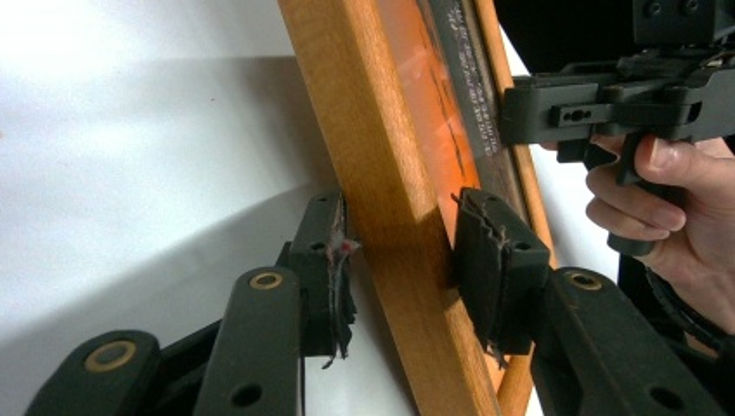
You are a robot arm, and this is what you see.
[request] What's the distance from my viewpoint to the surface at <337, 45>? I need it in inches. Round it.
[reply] approx. 3 in
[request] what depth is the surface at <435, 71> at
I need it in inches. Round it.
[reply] approx. 5 in
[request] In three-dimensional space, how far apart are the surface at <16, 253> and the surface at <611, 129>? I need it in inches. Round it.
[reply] approx. 8 in
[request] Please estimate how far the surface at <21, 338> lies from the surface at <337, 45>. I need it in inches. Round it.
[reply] approx. 3 in
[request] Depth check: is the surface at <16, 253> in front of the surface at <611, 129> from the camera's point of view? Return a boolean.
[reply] true
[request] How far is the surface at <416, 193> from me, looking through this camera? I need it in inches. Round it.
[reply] approx. 3 in
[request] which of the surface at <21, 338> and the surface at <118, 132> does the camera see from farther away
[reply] the surface at <118, 132>
